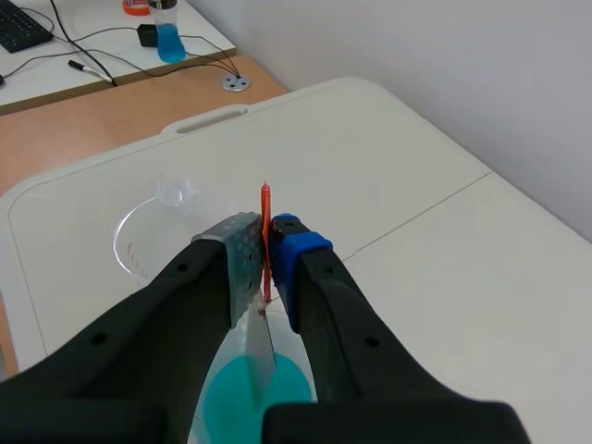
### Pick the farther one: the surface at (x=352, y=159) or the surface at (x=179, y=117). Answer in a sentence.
Between the surface at (x=352, y=159) and the surface at (x=179, y=117), the more distant from the lens is the surface at (x=179, y=117).

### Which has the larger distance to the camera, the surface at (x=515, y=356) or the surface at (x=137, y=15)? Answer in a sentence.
Comparing the surface at (x=137, y=15) and the surface at (x=515, y=356), the more distant object is the surface at (x=137, y=15).

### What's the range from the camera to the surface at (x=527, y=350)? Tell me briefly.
The surface at (x=527, y=350) sits 34.9 centimeters from the camera.

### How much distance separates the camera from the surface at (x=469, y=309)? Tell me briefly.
The surface at (x=469, y=309) sits 37.0 centimeters from the camera.

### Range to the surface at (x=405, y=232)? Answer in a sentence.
From the lens, the surface at (x=405, y=232) is about 42.3 centimeters away.

